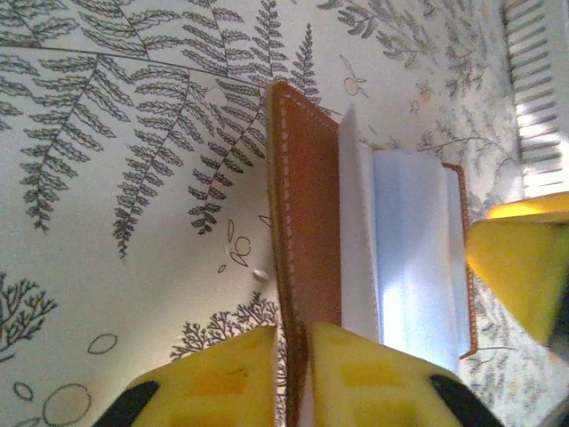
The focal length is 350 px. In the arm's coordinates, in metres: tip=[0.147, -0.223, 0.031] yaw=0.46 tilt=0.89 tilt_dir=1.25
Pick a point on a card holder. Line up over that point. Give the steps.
Card holder: at (307, 222)
Going straight down, the gripper lands at: (252, 330)
Gap right in the image ≈ 0.001 m
Gap up in the image ≈ 0.032 m
Image right, in the arm's axes = (cos(yaw), sin(yaw)) = (cos(0.46), sin(0.46)) = (0.896, 0.444)
Image up, in the arm's axes = (-sin(yaw), cos(yaw)) = (-0.444, 0.896)
Move = gap right × image right + gap up × image up = 0.001 × (0.896, 0.444) + 0.032 × (-0.444, 0.896) = (-0.013, 0.029) m
Target = tip + move = (0.147, -0.223) + (-0.013, 0.029) = (0.134, -0.194) m
Length of the move = √((-0.013)² + 0.029²) = 0.032 m
Lined up before the move (within 0.02 m)? 0.032 ≥ 0.02, so no
